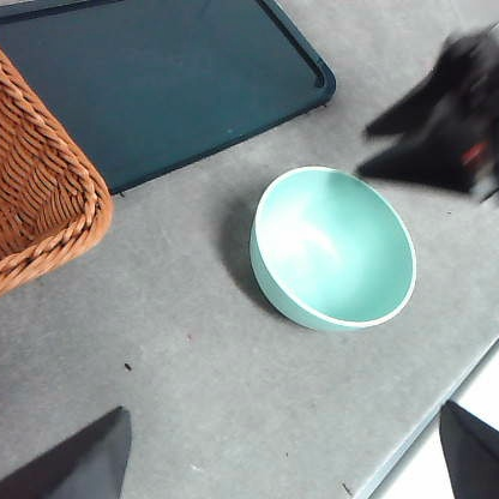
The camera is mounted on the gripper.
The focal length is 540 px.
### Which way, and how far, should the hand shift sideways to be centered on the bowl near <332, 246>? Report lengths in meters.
0.03m right

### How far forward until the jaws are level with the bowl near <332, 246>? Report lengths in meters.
~0.31m

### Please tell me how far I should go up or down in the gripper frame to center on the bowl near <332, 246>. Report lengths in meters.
0.05m down

